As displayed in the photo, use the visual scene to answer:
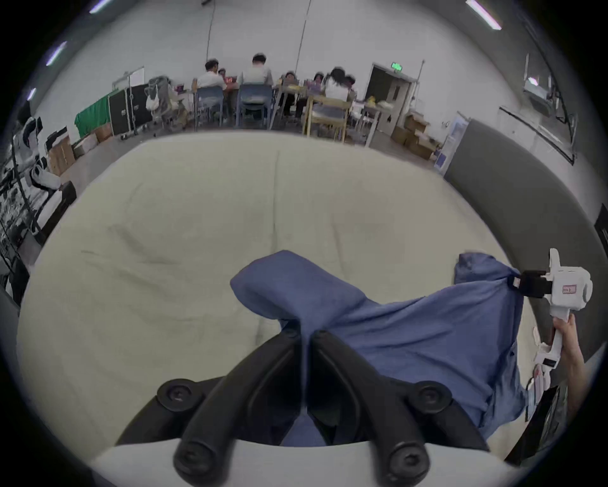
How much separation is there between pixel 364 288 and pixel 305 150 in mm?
608

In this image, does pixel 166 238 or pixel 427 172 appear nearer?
pixel 166 238

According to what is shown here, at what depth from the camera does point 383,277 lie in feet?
1.030

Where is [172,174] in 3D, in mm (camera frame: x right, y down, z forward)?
(-411, -217, 436)

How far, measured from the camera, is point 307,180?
1.631ft

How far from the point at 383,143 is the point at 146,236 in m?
4.930

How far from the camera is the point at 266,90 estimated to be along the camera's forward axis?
180.1 cm

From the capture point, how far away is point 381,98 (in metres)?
4.400

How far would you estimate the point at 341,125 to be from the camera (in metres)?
2.147

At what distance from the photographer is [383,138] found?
170.52 inches

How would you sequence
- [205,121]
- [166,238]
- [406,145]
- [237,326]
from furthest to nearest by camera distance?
1. [406,145]
2. [205,121]
3. [166,238]
4. [237,326]

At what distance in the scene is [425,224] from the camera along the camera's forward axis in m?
0.469

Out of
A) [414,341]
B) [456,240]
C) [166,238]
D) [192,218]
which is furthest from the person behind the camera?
[456,240]

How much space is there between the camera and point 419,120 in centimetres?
385.1

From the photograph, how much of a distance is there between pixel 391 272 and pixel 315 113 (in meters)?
2.512

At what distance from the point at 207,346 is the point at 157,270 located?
6.35 inches

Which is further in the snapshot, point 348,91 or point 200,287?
point 348,91

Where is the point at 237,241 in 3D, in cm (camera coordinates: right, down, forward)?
(-12.0, -0.5, 31.3)

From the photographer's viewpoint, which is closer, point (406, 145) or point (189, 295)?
point (189, 295)

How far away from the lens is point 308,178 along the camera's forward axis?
1.676 ft

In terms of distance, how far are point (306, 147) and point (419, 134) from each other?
5161 mm

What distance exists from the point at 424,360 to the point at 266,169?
1.872 feet

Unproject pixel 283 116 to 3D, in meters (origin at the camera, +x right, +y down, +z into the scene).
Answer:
(-0.459, -2.844, 3.352)
